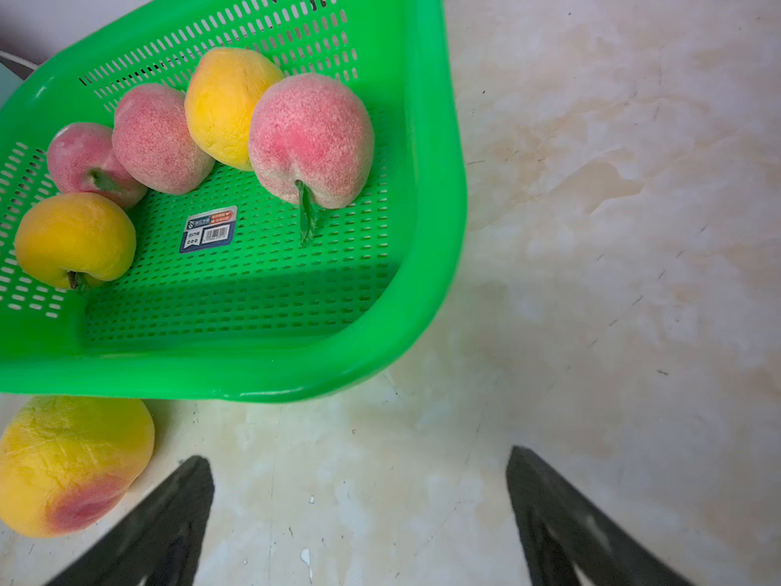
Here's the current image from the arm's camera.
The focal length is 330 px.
> If the small label located at column 209, row 229 were nudged slightly to the right from the camera's view, would the small label located at column 209, row 229 and the end yellow peach located at column 74, row 238 end up closer together or further apart?
further apart
> To line the end yellow peach located at column 74, row 238 up vertically with the small label located at column 209, row 229 in the picture, must the end yellow peach located at column 74, row 238 slide to the left?
no
